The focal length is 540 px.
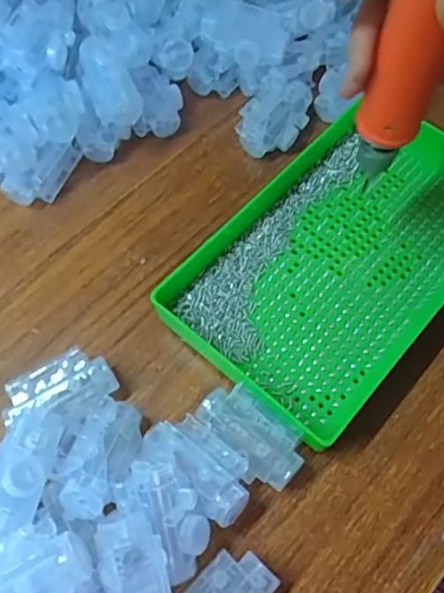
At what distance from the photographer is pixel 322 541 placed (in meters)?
0.319

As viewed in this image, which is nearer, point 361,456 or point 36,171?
point 361,456

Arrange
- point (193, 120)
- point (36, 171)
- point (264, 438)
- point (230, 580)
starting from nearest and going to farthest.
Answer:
1. point (230, 580)
2. point (264, 438)
3. point (36, 171)
4. point (193, 120)

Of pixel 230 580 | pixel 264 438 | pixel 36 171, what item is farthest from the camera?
pixel 36 171

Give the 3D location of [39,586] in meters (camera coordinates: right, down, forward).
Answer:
(-0.082, 0.130, 0.241)

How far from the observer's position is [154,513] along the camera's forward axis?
283 mm

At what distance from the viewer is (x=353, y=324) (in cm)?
36.7

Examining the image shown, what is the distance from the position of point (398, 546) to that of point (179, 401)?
16.4cm

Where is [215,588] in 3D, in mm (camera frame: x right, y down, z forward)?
(-3, 157, 286)

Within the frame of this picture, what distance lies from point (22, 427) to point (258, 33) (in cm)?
34.0

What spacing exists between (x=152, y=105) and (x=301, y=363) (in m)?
0.242

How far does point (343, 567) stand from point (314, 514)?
33 mm

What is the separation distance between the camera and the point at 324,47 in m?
0.473

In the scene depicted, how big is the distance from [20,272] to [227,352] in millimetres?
171

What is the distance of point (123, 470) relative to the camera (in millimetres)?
321

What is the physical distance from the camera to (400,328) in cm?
36.3

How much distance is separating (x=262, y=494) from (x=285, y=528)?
0.024 meters

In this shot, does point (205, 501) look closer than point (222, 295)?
Yes

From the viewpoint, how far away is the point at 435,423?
347mm

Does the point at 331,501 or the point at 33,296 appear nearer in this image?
the point at 331,501

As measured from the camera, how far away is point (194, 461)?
0.308m

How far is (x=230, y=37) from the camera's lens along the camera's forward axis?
1.440ft

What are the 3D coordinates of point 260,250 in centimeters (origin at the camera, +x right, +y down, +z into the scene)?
(2.8, -3.2, 39.2)
